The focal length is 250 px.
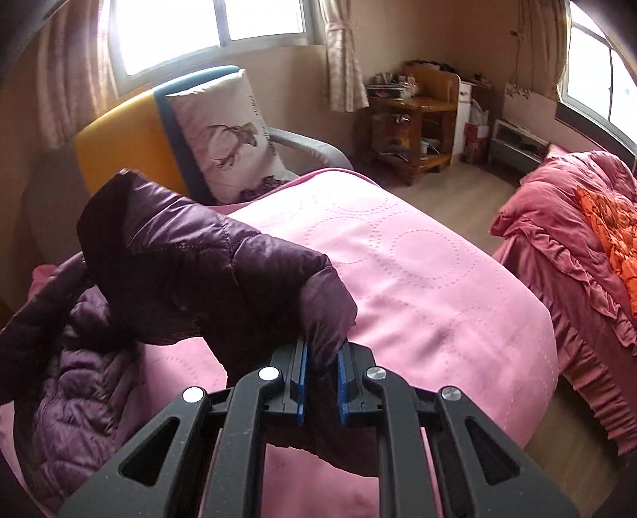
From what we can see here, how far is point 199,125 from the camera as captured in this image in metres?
0.722

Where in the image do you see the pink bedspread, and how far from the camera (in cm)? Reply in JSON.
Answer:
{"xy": [418, 279], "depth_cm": 29.9}

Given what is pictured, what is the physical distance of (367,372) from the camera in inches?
2.89

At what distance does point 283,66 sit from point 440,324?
1546mm

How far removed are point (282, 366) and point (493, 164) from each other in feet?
9.426

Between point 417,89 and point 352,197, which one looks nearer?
point 352,197

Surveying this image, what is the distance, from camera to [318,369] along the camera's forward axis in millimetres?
90

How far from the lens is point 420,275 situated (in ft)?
0.993

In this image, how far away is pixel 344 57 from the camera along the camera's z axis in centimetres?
102.9

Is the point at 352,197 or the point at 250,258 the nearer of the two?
the point at 250,258

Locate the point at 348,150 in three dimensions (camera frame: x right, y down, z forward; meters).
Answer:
(0.226, -0.869, 1.655)

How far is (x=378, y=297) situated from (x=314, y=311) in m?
0.205

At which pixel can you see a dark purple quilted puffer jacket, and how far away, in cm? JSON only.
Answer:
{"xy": [191, 263], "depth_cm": 10.8}

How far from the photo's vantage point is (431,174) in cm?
174.9

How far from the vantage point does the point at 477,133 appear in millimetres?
1700

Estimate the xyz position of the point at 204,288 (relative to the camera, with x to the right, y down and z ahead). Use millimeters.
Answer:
(-55, 10, 109)

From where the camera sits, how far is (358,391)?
0.070 meters

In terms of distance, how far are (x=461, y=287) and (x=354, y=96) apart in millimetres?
1472
